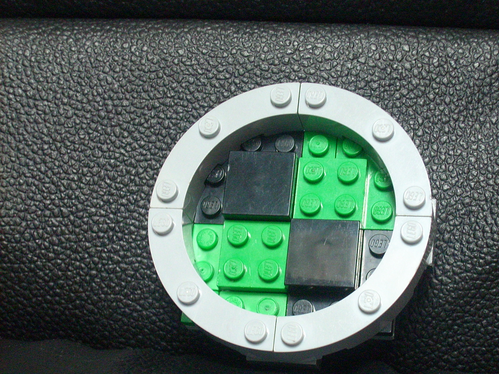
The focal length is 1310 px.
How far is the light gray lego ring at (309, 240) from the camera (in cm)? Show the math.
Edge pixels: (148, 222), (433, 222)
True size ≈ 6.5 cm
Size in pixels = 433 − 148 = 285 px
Distance from the camera = focal length × true size ÷ size in pixels = 1310 × 6.5 ÷ 285 = 29.9 cm
